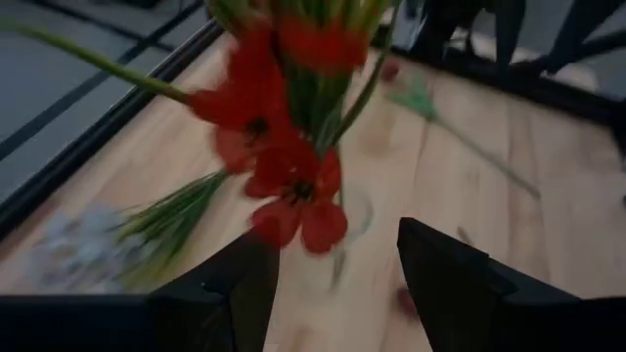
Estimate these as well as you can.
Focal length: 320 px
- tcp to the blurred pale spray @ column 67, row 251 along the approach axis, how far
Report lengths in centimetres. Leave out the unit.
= 15.2
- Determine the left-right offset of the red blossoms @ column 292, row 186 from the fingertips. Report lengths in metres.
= 0.018 to the left
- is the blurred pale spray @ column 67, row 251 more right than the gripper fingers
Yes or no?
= No.
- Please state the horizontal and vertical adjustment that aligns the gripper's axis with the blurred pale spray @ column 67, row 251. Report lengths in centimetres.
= 23.9 to the left and 10.7 down
